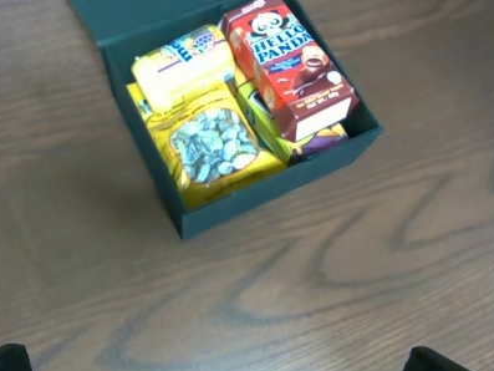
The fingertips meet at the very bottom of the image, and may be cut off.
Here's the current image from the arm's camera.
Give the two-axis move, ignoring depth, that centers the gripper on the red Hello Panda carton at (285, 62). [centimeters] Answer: right: 6.3 cm and up: 4.4 cm
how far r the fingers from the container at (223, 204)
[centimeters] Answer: 25.3 cm
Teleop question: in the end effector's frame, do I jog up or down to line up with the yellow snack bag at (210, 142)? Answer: down
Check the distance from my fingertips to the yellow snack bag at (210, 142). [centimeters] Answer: 32.1 cm
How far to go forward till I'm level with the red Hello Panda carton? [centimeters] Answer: 31.5 cm
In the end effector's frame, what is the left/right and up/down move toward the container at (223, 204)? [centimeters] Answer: right: 0.8 cm and down: 6.3 cm
